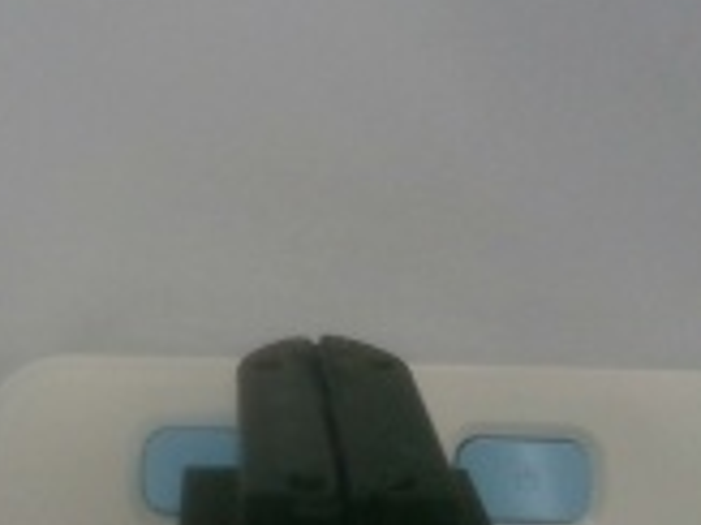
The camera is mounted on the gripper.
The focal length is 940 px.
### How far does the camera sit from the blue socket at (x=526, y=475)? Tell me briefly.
Seen from the camera, the blue socket at (x=526, y=475) lies at a depth of 128mm.

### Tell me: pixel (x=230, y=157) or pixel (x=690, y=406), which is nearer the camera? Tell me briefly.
Looking at pixel (x=230, y=157) and pixel (x=690, y=406), what sits nearer the lens is pixel (x=690, y=406).

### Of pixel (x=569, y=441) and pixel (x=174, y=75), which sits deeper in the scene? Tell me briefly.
Of pixel (x=569, y=441) and pixel (x=174, y=75), the camera is farther from pixel (x=174, y=75).

